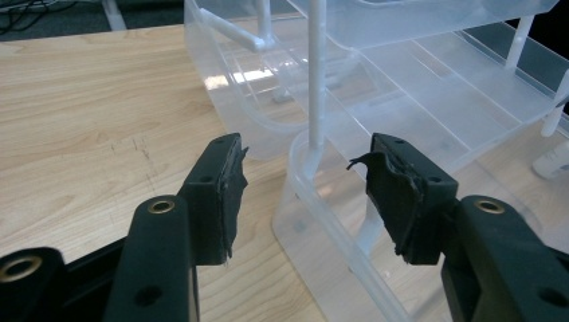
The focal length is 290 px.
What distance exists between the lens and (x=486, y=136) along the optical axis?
8.79 inches

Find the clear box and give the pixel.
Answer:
[375,121]

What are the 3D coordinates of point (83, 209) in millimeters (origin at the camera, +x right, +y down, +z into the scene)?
(-173, 42, 250)

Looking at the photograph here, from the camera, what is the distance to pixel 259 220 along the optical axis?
0.278m

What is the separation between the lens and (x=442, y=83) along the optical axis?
26.0cm

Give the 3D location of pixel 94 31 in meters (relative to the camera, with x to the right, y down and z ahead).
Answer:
(-0.920, -0.628, 1.398)

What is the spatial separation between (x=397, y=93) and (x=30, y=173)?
0.331 m

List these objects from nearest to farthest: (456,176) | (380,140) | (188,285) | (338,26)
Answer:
1. (188,285)
2. (380,140)
3. (338,26)
4. (456,176)

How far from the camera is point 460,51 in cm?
30.9

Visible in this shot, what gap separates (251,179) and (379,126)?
0.464 ft

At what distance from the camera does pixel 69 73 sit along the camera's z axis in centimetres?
34.0

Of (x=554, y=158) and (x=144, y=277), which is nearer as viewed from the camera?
(x=144, y=277)

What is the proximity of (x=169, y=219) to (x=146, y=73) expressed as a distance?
354 millimetres

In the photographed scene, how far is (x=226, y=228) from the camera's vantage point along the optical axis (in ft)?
0.277

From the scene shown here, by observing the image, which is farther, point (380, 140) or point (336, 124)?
point (336, 124)

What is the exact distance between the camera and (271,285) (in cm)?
24.5

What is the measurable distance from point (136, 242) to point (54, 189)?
258 mm

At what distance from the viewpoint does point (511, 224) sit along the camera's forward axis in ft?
0.219
